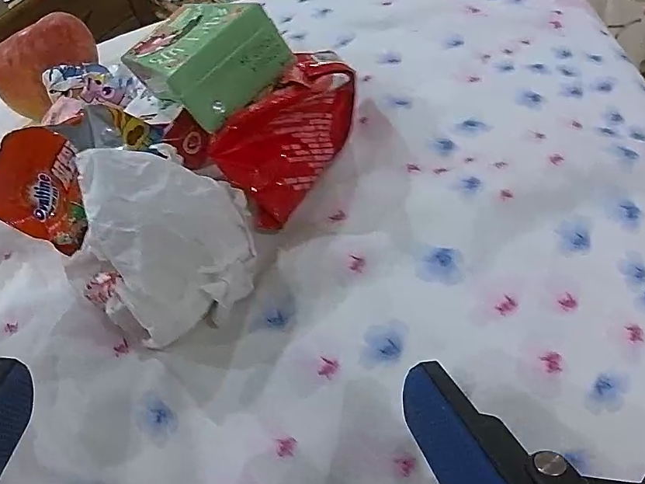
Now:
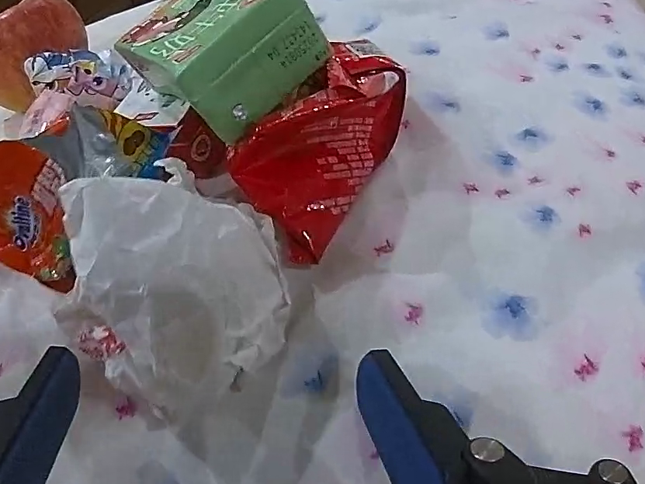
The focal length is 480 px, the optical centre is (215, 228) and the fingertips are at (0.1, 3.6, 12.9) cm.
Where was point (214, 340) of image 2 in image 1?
[190, 272]
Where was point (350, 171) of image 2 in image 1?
[311, 156]
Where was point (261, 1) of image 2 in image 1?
[235, 20]
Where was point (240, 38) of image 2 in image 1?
[218, 49]
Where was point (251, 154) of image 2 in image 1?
[227, 141]
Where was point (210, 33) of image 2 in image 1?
[196, 45]
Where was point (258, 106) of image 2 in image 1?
[234, 102]
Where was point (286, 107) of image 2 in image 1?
[255, 102]
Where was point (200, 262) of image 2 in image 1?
[180, 211]
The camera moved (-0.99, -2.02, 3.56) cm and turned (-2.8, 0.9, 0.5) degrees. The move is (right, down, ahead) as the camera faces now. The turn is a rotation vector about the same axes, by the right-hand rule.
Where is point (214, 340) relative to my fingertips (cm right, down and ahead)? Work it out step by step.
In image 1: (190, 272)
Lens distortion: small
With the camera's turn undone = (190, 272) rotated by (2.8, -0.9, -0.5) degrees = (183, 249)
Shift in y = 249 − 340 = -91 px
Pixels from centre = 249 − 228 = 21 px
Depth = (focal length × move down − pixels from centre × move ahead) / shift = (480 × (-2.02) − 21 × 3.56) / (-91) = (-969.6 − 74.76) / (-91) = -1044.36 / (-91) = 11.5 cm
Right of the camera = (x − centre x) × depth / focal length = (214 − 215) × 11.5 / 480 = 0.0 cm
Down from the camera = (y − centre y) × depth / focal length = (340 − 228) × 11.5 / 480 = 2.7 cm
Offset = (right, down, depth) − fingertips = (0.0, 2.7, 11.5) − (0.1, 3.6, 12.9) = (-0.1, -0.9, -1.4) cm
Would the fingertips close on that exact spot? maybe
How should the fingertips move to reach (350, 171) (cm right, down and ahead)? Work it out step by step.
In image 1: (311, 156)
Lens distortion: small
With the camera's turn undone = (311, 156) rotated by (2.8, -0.9, -0.5) degrees = (303, 131)
Shift in x = 303 − 350 = -47 px
Pixels from centre = 303 − 215 = 88 px
Depth = (focal length × move right − pixels from centre × move ahead) / shift = (480 × (-0.99) − 88 × 3.56) / (-47) = (-475.2 − 313.28) / (-47) = -788.48 / (-47) = 16.8 cm
Right of the camera ≈ 4.9 cm
Down from the camera ≈ -2.1 cm
Offset = (right, down, depth) − fingertips = (4.9, -2.1, 16.8) − (0.1, 3.6, 12.9) = (4.8, -5.7, 3.9) cm
Would the fingertips close on that exact spot? no
